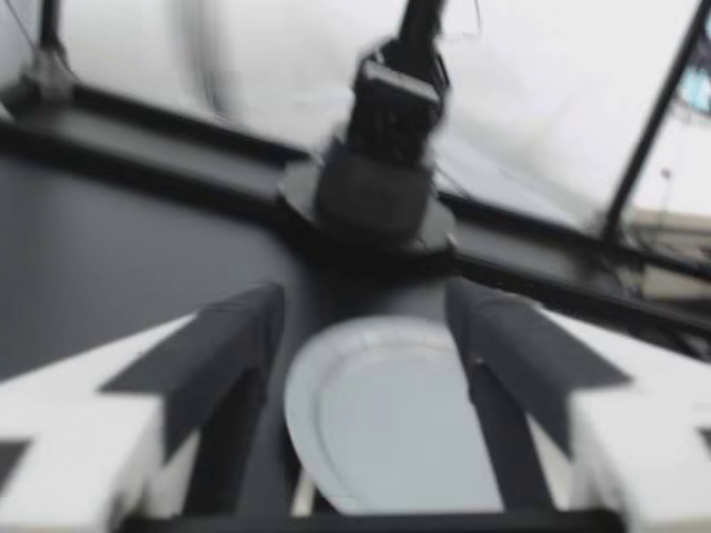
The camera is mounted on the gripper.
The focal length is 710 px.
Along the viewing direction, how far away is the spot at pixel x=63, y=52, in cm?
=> 89.8 cm
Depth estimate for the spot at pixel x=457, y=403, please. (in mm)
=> 567 mm
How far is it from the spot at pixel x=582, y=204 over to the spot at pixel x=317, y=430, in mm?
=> 658 mm
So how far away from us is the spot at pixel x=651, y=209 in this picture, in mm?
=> 1105 mm
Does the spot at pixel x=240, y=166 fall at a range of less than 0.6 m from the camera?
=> Nope
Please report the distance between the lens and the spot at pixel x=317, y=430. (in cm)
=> 49.2 cm
